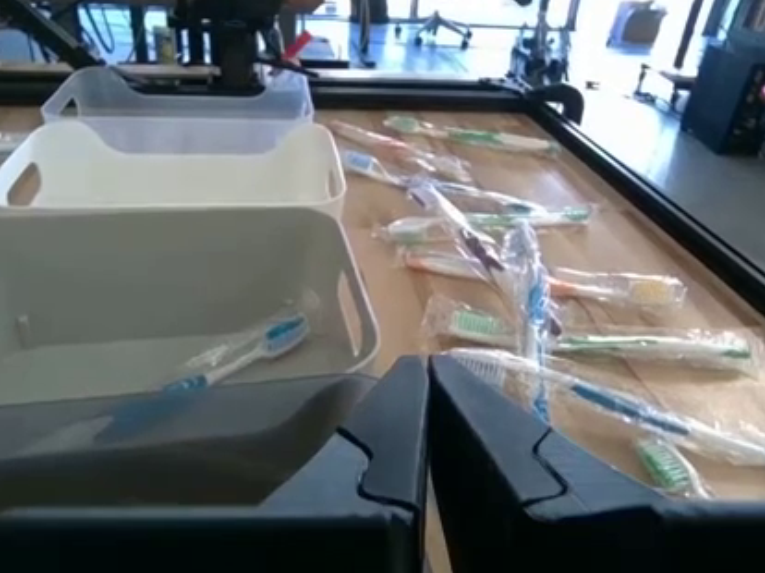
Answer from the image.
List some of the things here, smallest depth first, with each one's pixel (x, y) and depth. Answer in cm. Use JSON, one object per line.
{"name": "wrapped toothbrush", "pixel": [666, 464], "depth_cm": 28.6}
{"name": "wrapped toothbrush", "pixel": [287, 329], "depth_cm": 33.9}
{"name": "wrapped toothbrush", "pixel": [740, 352], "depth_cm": 36.7}
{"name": "wrapped toothbrush", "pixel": [522, 252], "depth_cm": 41.5}
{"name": "wrapped toothbrush", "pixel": [638, 291], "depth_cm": 41.6}
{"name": "white plastic bin", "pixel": [126, 119], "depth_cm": 42.8}
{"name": "wrapped toothbrush", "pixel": [477, 246], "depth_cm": 43.9}
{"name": "wrapped toothbrush", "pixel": [407, 230], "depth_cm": 46.4}
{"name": "wrapped toothbrush", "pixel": [361, 163], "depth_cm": 58.1}
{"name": "wrapped toothbrush", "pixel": [449, 167], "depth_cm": 58.7}
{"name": "wrapped toothbrush", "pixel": [401, 124], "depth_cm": 69.5}

